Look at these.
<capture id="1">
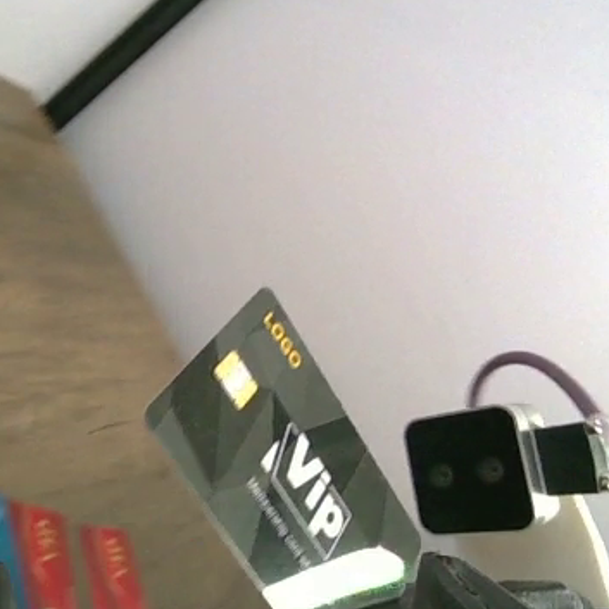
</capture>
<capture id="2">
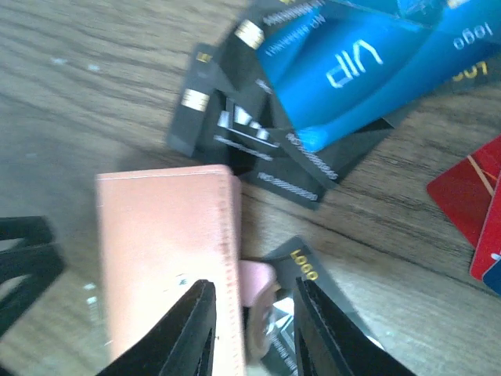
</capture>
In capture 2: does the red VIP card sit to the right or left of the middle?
Right
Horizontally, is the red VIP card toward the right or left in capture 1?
Left
